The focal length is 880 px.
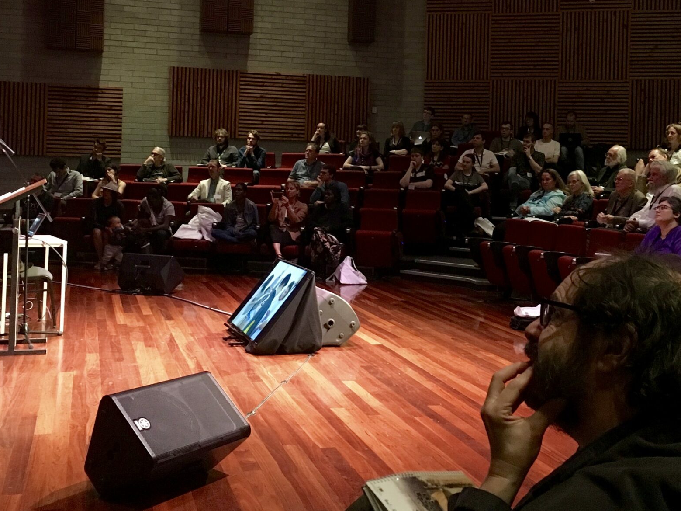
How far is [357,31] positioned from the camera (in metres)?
12.3

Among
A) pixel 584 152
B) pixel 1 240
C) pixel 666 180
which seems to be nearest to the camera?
pixel 1 240

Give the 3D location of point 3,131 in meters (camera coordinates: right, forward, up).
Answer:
(-4.38, 11.52, 1.61)

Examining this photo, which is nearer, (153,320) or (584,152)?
(153,320)

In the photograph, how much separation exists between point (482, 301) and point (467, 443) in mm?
4329

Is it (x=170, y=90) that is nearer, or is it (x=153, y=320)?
(x=153, y=320)

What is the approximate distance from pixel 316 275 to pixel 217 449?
6107 mm

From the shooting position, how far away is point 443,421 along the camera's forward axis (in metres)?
3.55

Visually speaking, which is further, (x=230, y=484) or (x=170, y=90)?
(x=170, y=90)

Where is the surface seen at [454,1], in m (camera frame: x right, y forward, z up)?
(1.60, 12.29, 3.53)

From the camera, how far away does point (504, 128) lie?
10.5 meters

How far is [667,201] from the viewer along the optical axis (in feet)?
16.8

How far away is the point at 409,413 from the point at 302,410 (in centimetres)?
45

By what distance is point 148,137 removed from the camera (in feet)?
39.8

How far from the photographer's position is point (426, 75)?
12.5m

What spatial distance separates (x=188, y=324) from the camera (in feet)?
19.7

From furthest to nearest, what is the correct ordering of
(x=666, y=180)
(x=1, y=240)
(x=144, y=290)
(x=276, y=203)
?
(x=276, y=203) → (x=144, y=290) → (x=666, y=180) → (x=1, y=240)

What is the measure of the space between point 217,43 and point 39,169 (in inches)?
115

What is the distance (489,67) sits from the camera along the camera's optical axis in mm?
12187

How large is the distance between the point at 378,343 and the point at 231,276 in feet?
13.3

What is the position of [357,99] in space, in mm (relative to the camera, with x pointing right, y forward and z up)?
(241, 12465, 2203)

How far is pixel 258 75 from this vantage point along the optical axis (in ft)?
40.2

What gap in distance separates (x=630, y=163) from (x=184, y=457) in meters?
9.85
